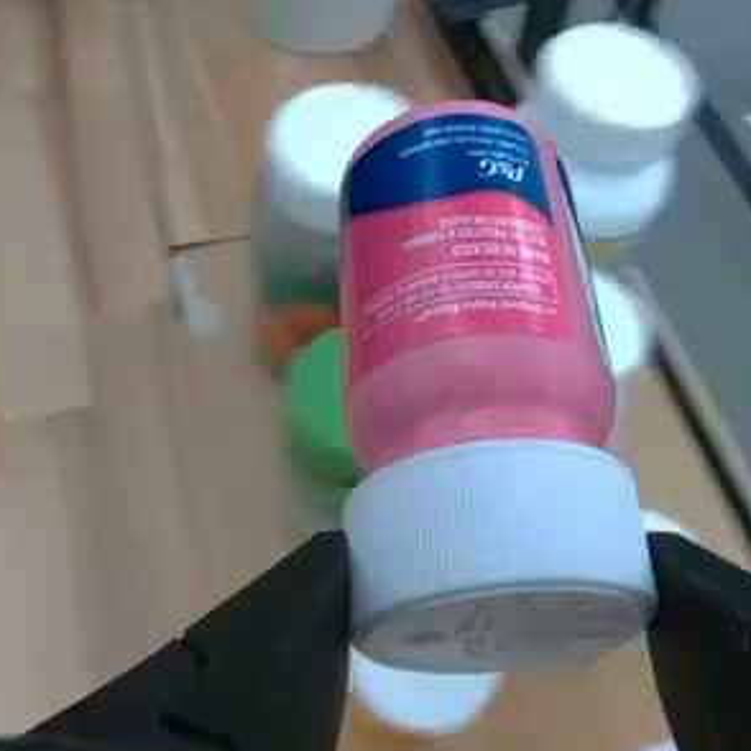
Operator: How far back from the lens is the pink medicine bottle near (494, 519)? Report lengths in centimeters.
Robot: 8.9 cm
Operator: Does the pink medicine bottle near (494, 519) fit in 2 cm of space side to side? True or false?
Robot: false
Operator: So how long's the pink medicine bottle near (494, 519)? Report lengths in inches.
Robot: 3.1 in
